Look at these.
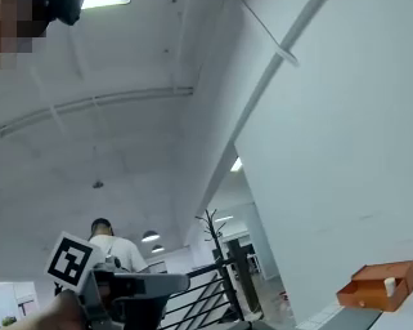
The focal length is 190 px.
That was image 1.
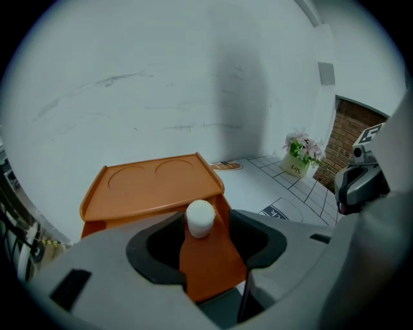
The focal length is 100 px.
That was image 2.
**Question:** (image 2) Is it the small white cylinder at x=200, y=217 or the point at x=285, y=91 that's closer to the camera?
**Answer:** The small white cylinder at x=200, y=217.

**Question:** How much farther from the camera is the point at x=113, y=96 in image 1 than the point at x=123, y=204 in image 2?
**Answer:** 8.3 ft.

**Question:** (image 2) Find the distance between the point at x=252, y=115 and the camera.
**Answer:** ~1.1 ft.

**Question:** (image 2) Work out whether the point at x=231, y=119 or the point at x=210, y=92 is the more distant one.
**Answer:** The point at x=231, y=119.

